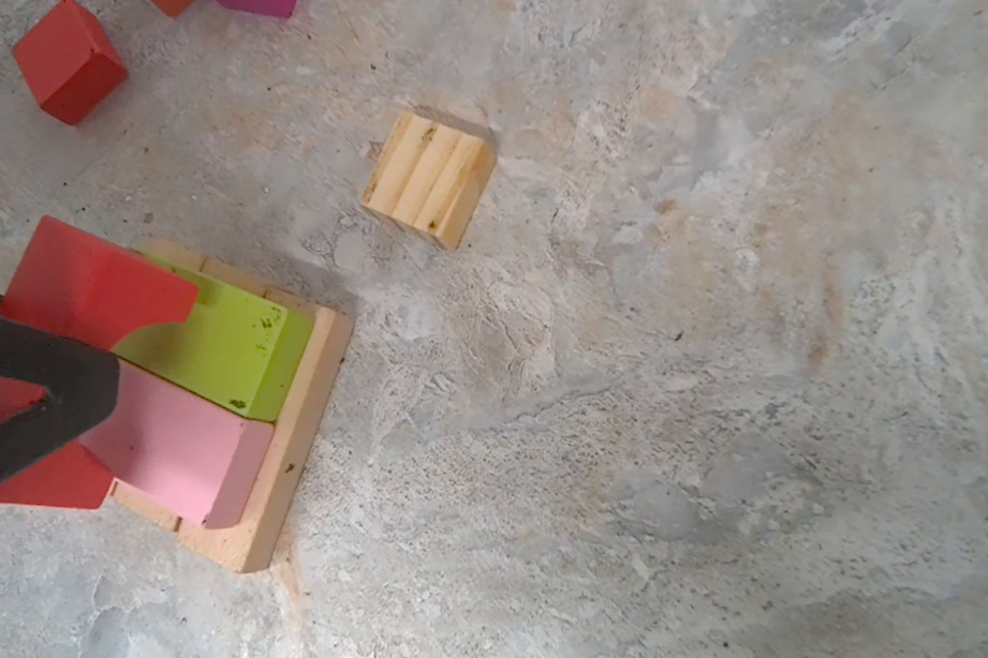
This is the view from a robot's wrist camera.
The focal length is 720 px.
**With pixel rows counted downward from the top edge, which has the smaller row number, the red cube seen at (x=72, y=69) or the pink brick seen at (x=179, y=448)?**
The red cube.

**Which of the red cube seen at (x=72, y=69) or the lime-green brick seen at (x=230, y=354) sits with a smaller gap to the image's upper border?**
The red cube.

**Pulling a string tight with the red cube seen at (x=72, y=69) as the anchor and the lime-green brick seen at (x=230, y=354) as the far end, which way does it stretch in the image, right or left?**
Right.

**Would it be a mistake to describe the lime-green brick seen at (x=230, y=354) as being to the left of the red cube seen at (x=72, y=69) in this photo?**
Yes.

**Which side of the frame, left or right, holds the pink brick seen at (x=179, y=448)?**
Left.

